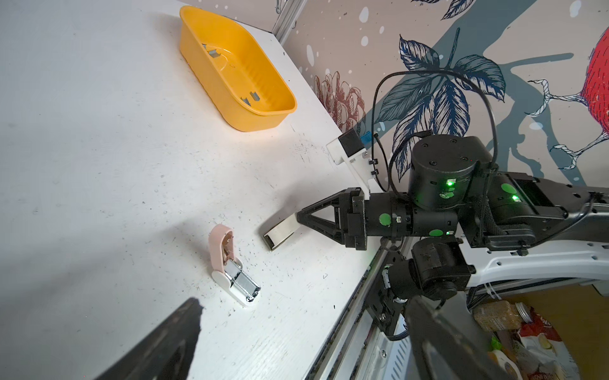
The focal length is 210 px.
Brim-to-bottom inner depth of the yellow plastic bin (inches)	2.5
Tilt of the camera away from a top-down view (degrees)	50
